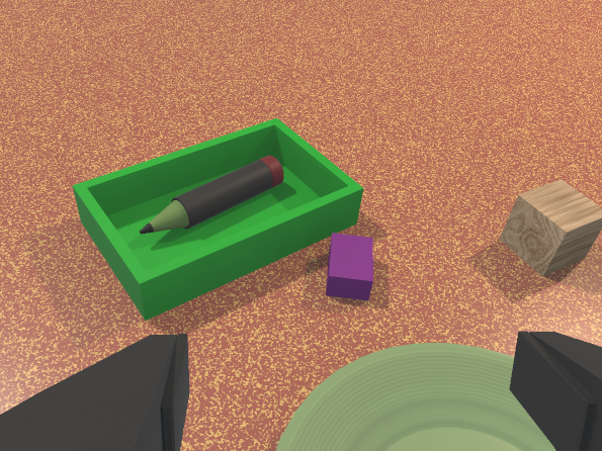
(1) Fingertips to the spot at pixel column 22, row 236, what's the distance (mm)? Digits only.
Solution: 230
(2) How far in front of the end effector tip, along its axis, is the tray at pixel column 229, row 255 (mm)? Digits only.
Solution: 140
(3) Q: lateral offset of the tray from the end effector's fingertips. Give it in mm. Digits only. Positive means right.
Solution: -34
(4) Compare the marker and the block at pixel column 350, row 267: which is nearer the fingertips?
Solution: block
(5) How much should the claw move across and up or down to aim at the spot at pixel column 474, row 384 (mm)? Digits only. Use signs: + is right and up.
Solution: (+68, -60)
